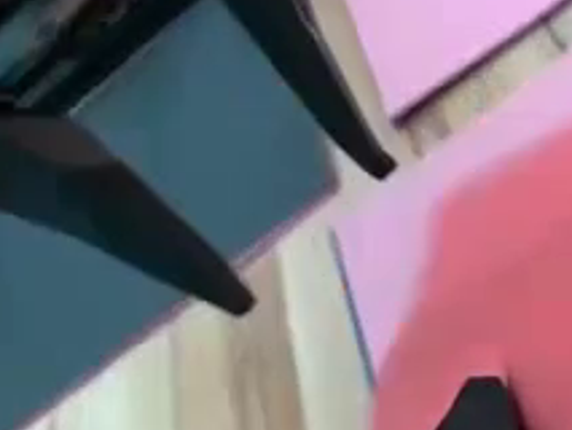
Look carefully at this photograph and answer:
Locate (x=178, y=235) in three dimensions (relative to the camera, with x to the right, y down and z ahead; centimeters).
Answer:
(-2.4, 0.5, 21.6)

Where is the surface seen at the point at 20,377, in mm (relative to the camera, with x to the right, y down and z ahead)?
(-129, 81, 457)

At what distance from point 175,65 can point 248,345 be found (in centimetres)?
23.8

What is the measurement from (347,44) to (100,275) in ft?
0.553

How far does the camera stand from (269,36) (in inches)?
7.74

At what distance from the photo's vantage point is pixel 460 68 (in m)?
0.347

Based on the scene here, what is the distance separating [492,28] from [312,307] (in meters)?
0.133

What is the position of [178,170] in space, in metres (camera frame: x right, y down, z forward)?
(-0.052, -0.022, 0.460)

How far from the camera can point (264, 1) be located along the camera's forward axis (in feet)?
0.640

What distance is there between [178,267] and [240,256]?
0.171 m

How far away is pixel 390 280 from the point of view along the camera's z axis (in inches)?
12.12

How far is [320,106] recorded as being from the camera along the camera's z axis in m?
0.199

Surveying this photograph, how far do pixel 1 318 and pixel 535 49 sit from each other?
33.2 cm

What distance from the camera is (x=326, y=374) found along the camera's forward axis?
306 millimetres

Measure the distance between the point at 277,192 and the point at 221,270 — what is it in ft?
0.575

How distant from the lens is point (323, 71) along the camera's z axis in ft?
0.647

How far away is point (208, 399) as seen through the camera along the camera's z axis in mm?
344

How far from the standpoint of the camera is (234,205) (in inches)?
16.00
